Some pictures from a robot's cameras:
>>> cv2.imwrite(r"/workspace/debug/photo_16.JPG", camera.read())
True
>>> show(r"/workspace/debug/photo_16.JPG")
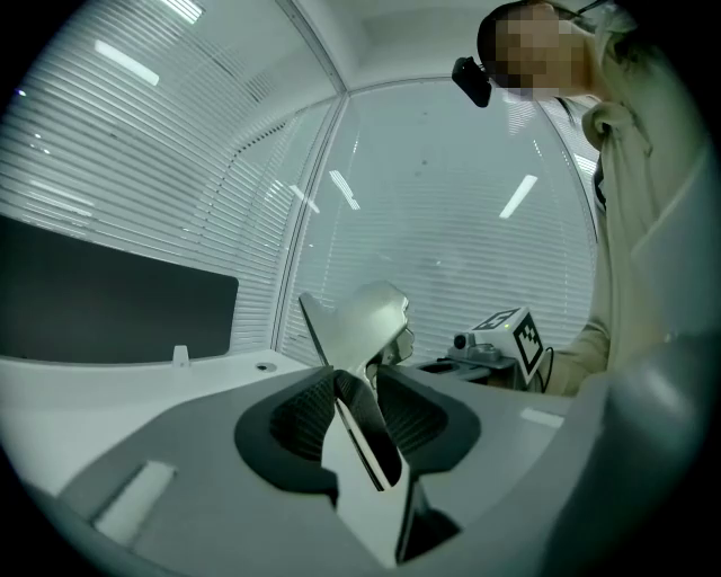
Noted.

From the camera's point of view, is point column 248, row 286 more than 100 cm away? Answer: No.
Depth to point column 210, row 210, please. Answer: From the viewpoint of this photo, point column 210, row 210 is 37.6 cm away.
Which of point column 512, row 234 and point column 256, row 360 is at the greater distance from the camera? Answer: Of point column 512, row 234 and point column 256, row 360, the one sitting further away is point column 256, row 360.
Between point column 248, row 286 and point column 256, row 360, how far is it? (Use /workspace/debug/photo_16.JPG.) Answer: In the real scene, point column 256, row 360 and point column 248, row 286 are separated by 26.0 cm, point to point.
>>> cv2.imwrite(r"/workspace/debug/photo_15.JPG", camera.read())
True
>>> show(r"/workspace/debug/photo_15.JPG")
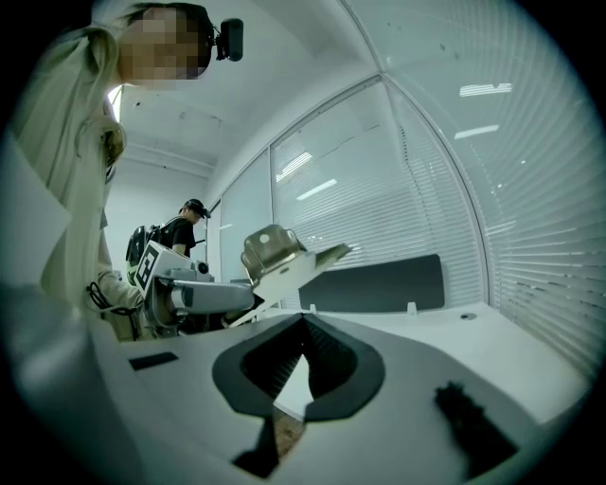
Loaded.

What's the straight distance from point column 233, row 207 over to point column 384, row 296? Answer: The Euclidean distance from point column 233, row 207 to point column 384, row 296 measures 184.5 cm.
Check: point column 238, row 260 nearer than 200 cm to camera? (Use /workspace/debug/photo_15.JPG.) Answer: Yes.
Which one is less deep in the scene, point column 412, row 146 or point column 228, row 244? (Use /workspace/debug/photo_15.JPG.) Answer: Measured from the camera, the closer of point column 412, row 146 and point column 228, row 244 is point column 412, row 146.
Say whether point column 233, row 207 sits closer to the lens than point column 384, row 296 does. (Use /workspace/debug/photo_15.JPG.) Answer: No.
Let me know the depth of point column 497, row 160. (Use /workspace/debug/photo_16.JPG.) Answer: From where the picture was taken, point column 497, row 160 is about 45.4 cm away.
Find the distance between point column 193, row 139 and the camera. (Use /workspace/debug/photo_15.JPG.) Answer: Point column 193, row 139 lies at roughly 201.6 cm from the camera.
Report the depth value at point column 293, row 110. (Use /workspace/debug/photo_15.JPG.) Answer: The image puts point column 293, row 110 at a depth of 124.2 cm.
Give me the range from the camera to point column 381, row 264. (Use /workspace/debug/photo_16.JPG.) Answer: The distance from the camera to point column 381, row 264 is 57.4 cm.
